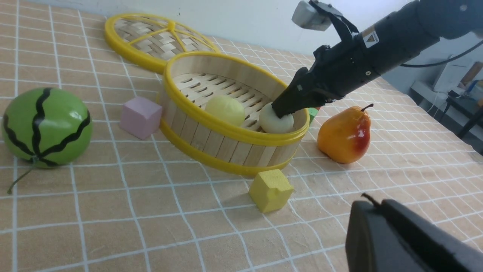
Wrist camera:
Answer false or true: the watermelon is to the right of the yellow cube near [270, 191]. Answer: false
Suppose a sheet of paper hides the photo's right half. Would most of the watermelon be hidden? Answer: no
